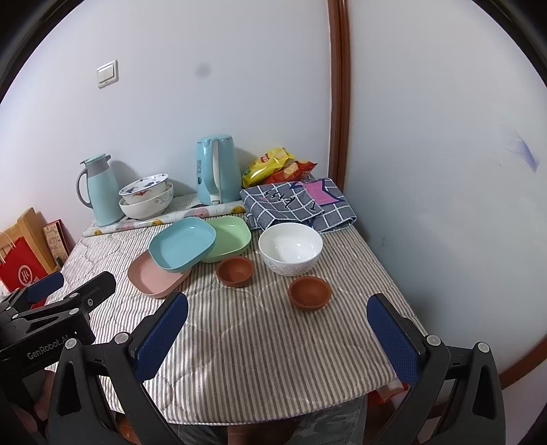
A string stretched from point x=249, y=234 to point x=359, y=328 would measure thirty centimetres.
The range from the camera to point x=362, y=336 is thirty centimetres.
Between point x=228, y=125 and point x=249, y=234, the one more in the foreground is point x=249, y=234.
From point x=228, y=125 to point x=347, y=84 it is forty-four centimetres.
